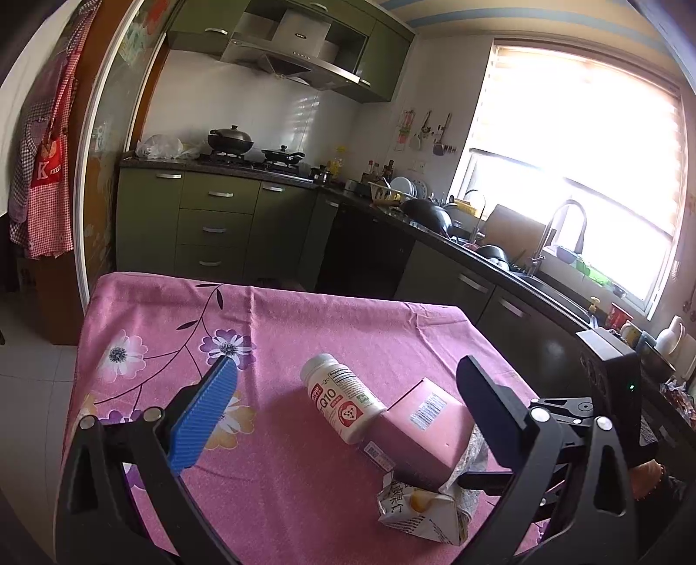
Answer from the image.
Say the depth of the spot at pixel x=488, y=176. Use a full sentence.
From the lens, the spot at pixel x=488, y=176 is about 137 cm away.
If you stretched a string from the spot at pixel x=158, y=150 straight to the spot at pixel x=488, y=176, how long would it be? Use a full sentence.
The 3D distance between the spot at pixel x=158, y=150 and the spot at pixel x=488, y=176 comes to 201 cm.
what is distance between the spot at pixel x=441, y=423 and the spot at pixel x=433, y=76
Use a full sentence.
The vector from the spot at pixel x=441, y=423 to the spot at pixel x=433, y=76 has a length of 218 cm.
